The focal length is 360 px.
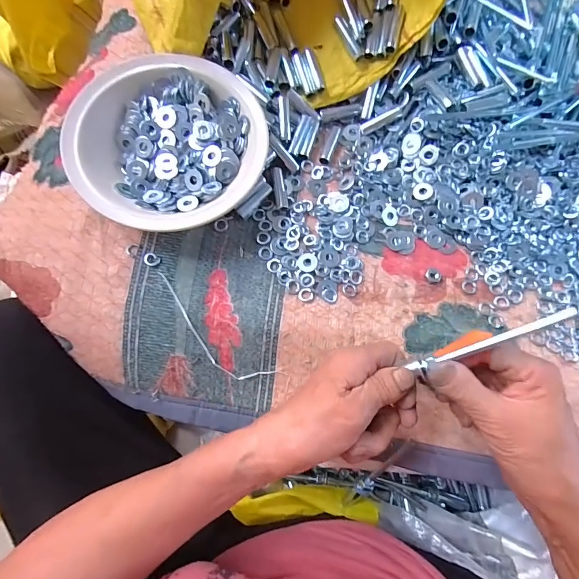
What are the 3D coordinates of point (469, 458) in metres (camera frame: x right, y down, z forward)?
(0.153, 0.143, 0.309)

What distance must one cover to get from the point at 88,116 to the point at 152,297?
6.54 inches

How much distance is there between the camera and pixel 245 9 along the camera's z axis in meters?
0.366

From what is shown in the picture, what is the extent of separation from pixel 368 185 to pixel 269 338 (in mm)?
180

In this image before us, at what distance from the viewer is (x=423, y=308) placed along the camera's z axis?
13.31 inches

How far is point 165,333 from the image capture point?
0.330 metres

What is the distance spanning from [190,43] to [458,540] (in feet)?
1.806

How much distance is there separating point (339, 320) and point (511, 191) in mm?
210

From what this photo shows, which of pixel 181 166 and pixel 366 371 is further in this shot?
pixel 181 166

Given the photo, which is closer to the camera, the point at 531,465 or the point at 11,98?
the point at 531,465

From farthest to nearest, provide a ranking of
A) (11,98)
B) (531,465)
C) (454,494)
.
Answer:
(11,98) > (454,494) > (531,465)

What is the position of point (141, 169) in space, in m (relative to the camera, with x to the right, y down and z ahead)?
(-0.137, -0.110, 0.334)

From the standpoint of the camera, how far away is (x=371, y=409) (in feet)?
0.770

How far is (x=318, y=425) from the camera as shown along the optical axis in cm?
22.8

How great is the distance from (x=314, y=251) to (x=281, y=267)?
0.115 ft

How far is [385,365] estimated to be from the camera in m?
0.261

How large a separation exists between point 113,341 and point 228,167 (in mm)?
189

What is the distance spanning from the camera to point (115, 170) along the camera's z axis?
1.094 ft

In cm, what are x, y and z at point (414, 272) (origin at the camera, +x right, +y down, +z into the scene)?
(12.1, -1.6, 34.9)

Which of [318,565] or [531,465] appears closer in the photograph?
[531,465]

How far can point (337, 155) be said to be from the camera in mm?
376

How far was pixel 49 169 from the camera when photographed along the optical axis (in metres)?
0.373

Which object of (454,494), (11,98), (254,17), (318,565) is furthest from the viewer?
(11,98)
